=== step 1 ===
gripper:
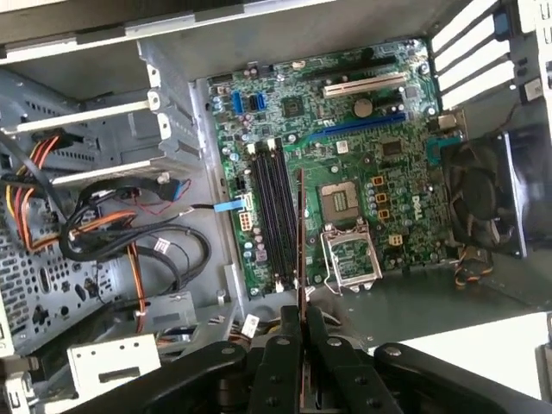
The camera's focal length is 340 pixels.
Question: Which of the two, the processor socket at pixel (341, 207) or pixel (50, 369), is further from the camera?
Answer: processor socket at pixel (341, 207)

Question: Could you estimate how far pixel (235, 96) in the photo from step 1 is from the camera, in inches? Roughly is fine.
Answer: 14

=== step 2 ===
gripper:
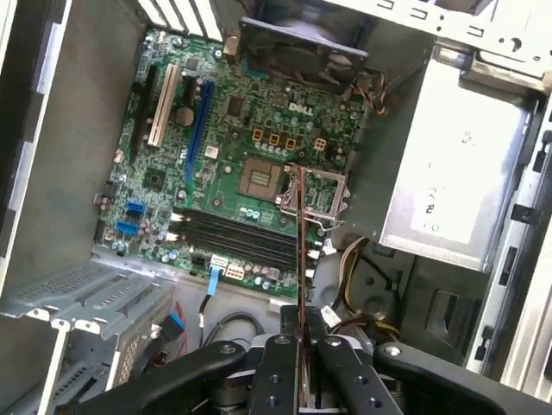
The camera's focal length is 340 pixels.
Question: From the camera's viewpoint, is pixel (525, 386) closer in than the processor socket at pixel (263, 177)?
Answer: Yep.

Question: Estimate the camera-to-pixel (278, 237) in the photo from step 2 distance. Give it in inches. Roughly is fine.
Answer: 15

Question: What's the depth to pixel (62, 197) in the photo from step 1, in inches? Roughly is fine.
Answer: 11

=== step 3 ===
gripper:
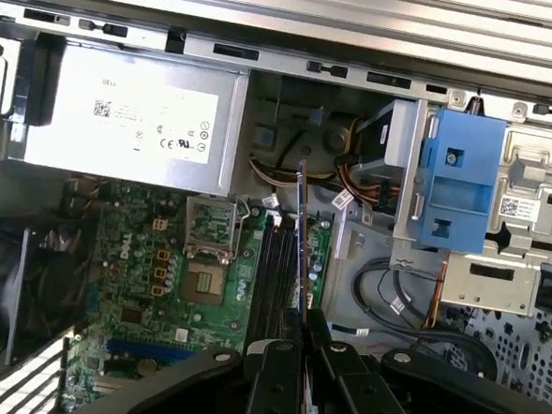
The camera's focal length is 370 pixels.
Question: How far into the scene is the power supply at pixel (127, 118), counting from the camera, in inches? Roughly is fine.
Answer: 9

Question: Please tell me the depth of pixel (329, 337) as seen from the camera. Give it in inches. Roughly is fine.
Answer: 5

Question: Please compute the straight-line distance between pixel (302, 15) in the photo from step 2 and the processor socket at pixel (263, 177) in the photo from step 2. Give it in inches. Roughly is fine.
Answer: 7

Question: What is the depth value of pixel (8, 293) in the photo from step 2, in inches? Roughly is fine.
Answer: 10

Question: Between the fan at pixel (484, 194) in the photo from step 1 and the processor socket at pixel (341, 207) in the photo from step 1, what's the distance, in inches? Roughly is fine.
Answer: 6

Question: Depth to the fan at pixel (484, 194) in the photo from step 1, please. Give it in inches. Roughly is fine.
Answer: 11

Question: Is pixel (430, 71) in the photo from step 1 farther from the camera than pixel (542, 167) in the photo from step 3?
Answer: Yep.

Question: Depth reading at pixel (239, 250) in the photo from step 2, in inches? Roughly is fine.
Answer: 15

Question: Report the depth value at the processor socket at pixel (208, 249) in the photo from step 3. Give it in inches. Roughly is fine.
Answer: 15

